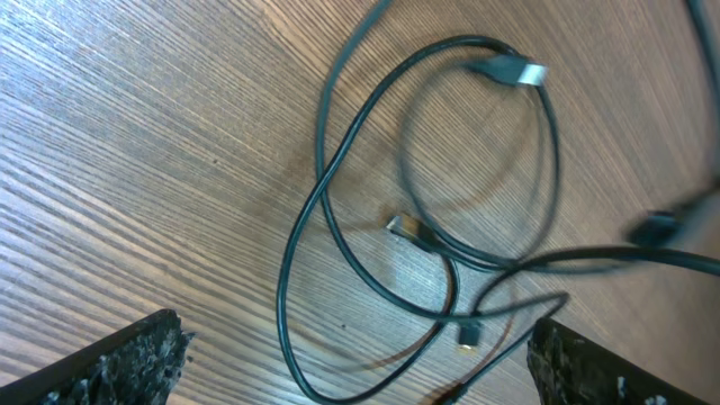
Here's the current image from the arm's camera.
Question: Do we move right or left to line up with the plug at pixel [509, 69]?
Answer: right

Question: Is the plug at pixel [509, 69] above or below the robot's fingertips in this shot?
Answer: above

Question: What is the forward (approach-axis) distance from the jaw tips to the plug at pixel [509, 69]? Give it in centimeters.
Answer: 21

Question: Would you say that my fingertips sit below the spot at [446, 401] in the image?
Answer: no

